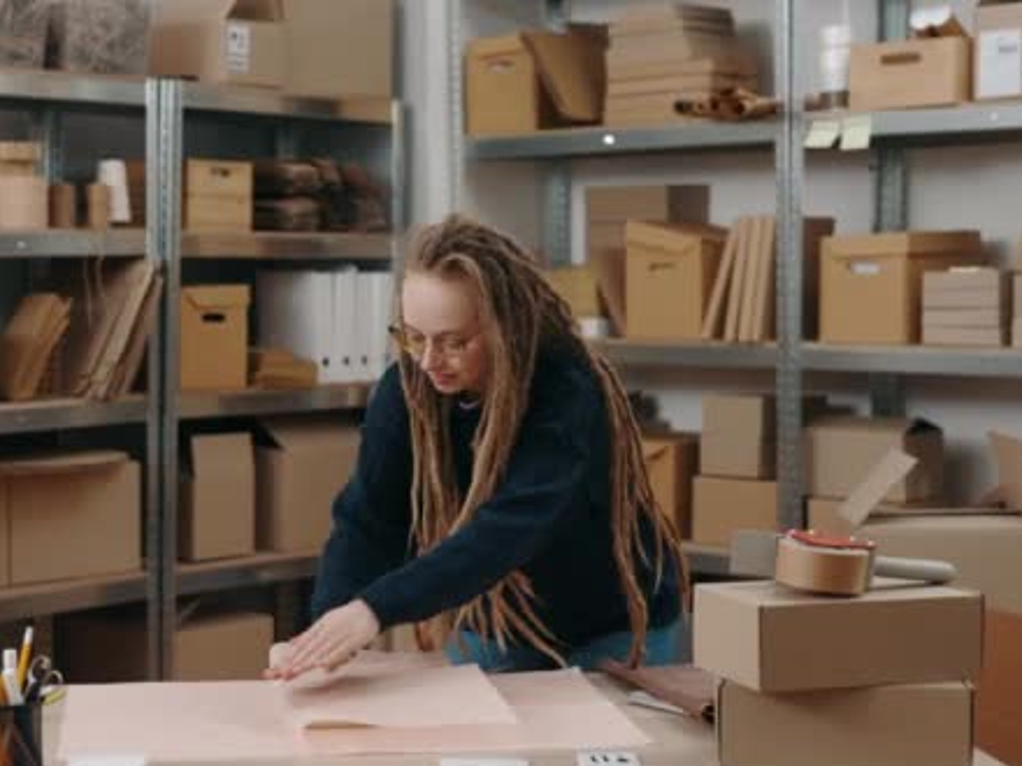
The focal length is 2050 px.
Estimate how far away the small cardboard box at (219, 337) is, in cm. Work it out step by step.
Edge pixels: (215, 284), (215, 390)
Actual size ~ 26.4 cm
Size in pixels = 390 - 284 = 106 px
Depth = focal length * actual size / size in pixels = 2050 * 26.4 / 106 = 510.6 cm
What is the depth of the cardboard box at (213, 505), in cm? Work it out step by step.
Edge pixels: (218, 433), (217, 559)
Actual size ~ 32.0 cm
Size in pixels = sqrt((218 - 217)**2 + (559 - 433)**2) = 126 px
Depth = focal length * actual size / size in pixels = 2050 * 32.0 / 126 = 520.6 cm
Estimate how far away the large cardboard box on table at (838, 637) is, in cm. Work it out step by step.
Edge pixels: (692, 637), (982, 637)
Actual size ~ 34.0 cm
Size in pixels = 982 - 692 = 290 px
Depth = focal length * actual size / size in pixels = 2050 * 34.0 / 290 = 240.3 cm
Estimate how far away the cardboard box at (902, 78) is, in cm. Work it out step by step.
Edge pixels: (848, 78), (971, 68)
Actual size ~ 26.9 cm
Size in pixels = sqrt((971 - 848)**2 + (78 - 68)**2) = 123 px
Depth = focal length * actual size / size in pixels = 2050 * 26.9 / 123 = 448.3 cm
